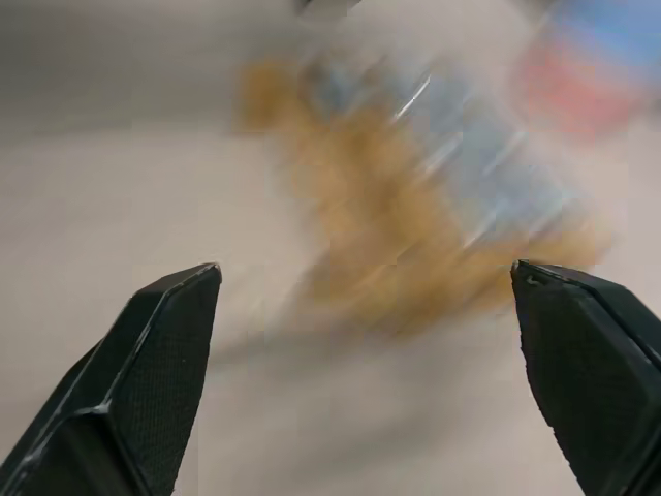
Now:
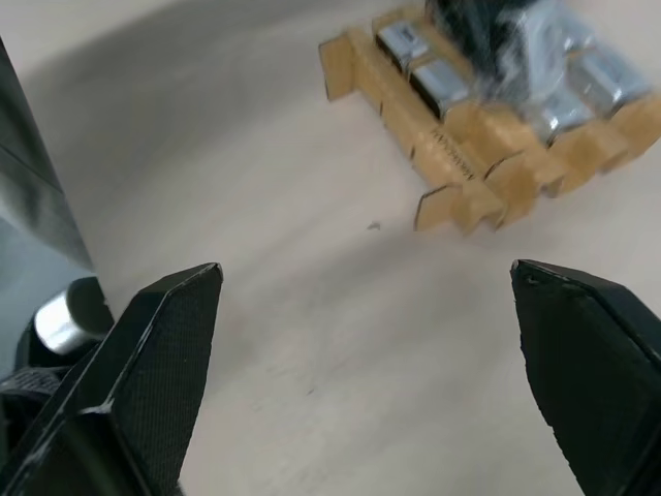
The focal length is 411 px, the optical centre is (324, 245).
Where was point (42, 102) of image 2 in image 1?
out of view
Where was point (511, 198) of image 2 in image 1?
[420, 288]
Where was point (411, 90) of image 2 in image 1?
[334, 138]
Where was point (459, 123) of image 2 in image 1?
[378, 189]
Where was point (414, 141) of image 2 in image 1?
[322, 192]
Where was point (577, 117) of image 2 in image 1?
[506, 218]
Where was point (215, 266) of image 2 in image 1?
on the gripper
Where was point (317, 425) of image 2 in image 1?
out of view
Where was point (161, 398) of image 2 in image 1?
on the gripper
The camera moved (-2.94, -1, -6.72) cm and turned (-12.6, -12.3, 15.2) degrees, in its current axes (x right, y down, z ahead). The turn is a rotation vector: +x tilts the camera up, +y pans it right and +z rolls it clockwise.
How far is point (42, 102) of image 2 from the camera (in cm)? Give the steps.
In image 1: out of view, so can't triangulate
Depth by eye ≈ 35.6 cm
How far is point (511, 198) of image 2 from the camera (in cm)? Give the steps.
In image 1: (420, 288)
Lens distortion: small
With the camera's turn undone = (420, 288) rotated by (12.6, 12.3, -15.2) degrees = (516, 156)
Disparity in y = 156 − 198 = -42 px
Pixels from centre = 156 − 245 = -89 px
Depth = (focal length × move down − pixels from centre × move ahead) ÷ disparity = (411 × (-1) − (-89) × (-6.72)) ÷ (-42) = (-411 − 598.08) ÷ (-42) = -1009.08 ÷ (-42) = 24.0 cm
